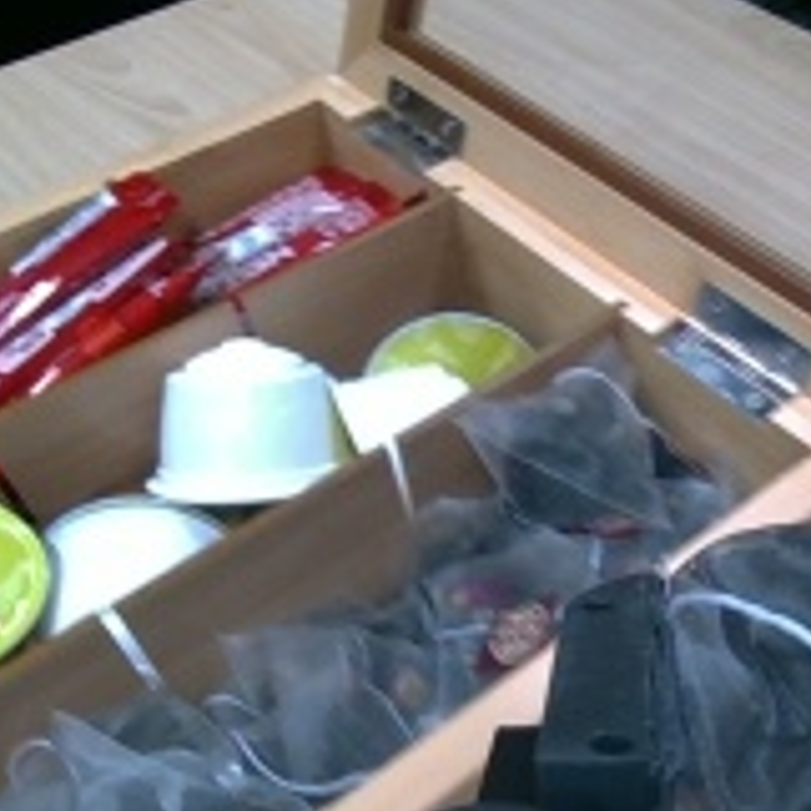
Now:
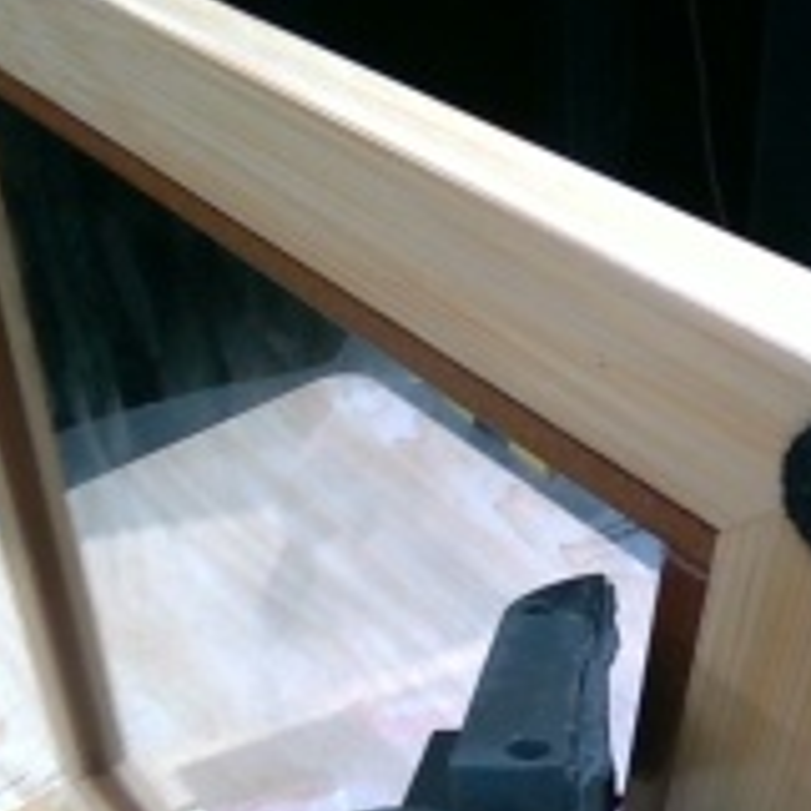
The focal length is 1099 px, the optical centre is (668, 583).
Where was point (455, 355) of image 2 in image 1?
out of view
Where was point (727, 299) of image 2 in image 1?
out of view
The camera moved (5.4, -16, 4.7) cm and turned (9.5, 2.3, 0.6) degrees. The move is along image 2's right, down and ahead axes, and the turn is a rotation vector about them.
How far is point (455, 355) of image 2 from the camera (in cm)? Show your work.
Match in image 1: out of view, so can't triangulate
Depth ≈ 9.8 cm
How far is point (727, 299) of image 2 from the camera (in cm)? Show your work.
Match in image 1: out of view, so can't triangulate
Depth ≈ 7.9 cm
